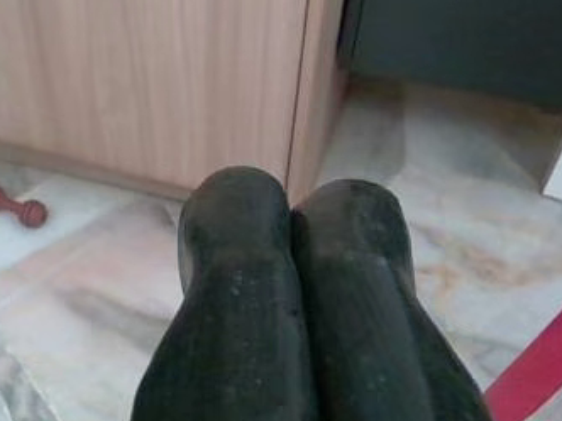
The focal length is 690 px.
Could you estimate how far the spot at pixel [109, 102] is from the camera? Tell me briefly.
802 mm, roughly.
Work out how far the spot at pixel [41, 276] is from the camera's viewpoint. Tell me briefly.
Looks like 847 mm.
In the actual world, the spot at pixel [495, 147] is how far from the spot at pixel [53, 391]? Tell me briefly.
It's about 745 mm.
From the viewpoint of this shot, is the spot at pixel [115, 240] under 1800 mm away? (Y/N)
Y
How far is the spot at pixel [41, 276] from the spot at pixel [71, 217]? Tell me briefly.
They're about 104 mm apart.
How far into the scene is the spot at pixel [495, 147], counting from the camera? Tell me briefly.
Looks like 1090 mm.
The spot at pixel [109, 102] from the spot at pixel [115, 240], distance? Tell me briefly.
Close to 196 mm.
Depth of the spot at pixel [53, 391] from the viewer? Tell me briefly.
That's 745 mm.
